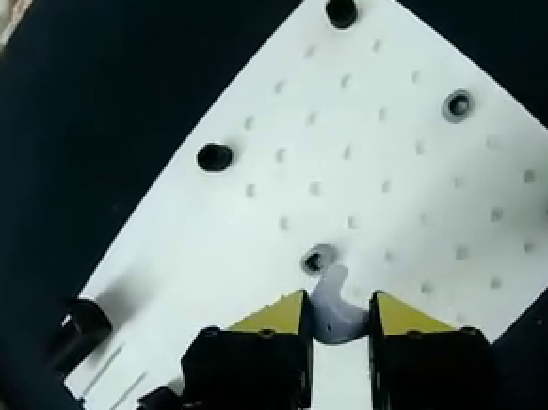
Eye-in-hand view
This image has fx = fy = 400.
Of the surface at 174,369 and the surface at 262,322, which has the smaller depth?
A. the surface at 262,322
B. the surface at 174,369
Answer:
A
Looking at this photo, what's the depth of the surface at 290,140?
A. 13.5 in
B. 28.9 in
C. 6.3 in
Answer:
C
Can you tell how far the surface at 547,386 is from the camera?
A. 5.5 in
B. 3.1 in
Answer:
A
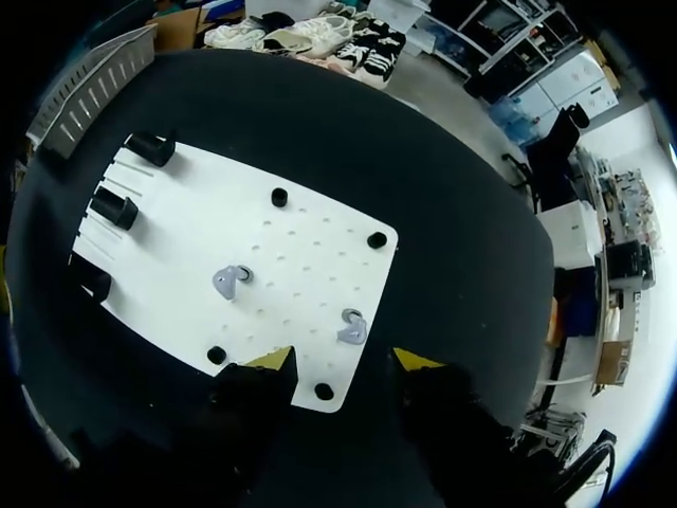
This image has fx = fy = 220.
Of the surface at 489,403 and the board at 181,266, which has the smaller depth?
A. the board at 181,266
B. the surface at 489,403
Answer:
A
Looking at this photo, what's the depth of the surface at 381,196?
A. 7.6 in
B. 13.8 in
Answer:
A
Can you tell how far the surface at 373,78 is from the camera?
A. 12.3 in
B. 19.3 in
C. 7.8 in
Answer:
B
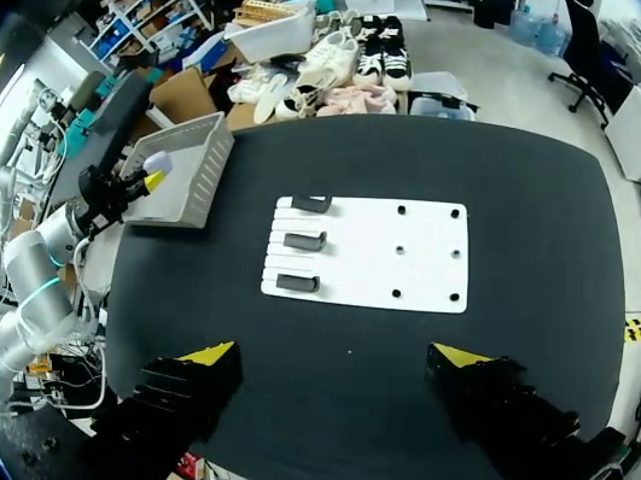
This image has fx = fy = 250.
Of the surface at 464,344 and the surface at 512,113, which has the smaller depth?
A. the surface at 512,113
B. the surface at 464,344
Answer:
B
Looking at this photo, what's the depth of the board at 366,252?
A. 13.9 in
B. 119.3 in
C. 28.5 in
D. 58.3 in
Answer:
A
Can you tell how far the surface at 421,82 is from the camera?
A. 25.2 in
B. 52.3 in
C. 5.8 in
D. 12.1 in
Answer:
B
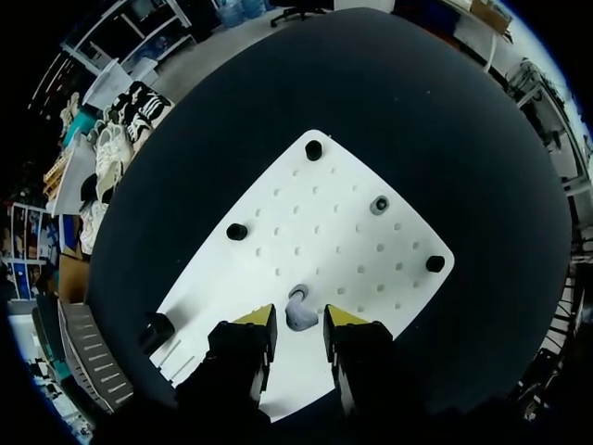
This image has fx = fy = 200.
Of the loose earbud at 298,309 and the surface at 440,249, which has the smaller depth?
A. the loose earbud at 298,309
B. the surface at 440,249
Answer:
A
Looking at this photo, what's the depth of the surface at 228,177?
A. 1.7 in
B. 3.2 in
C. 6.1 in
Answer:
C
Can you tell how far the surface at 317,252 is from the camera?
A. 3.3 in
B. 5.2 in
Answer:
B
